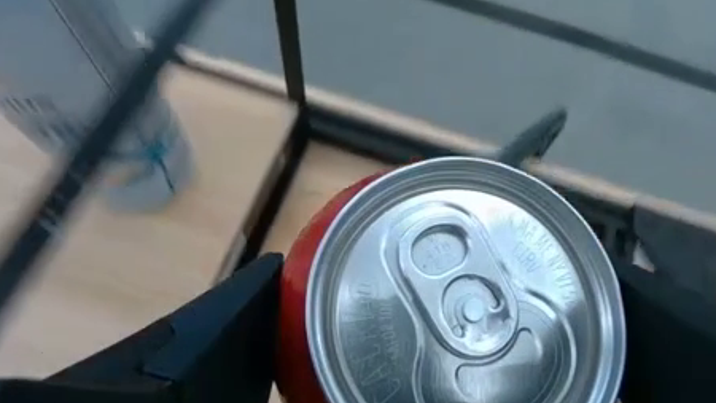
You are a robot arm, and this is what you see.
> Should the camera swing left or right to carry the silver lid away from the centre of the view?
A. right
B. left
B. left
> If you ran np.fliplr on the photo, which side would the silver lid appear on, right or left?
A. right
B. left
B. left
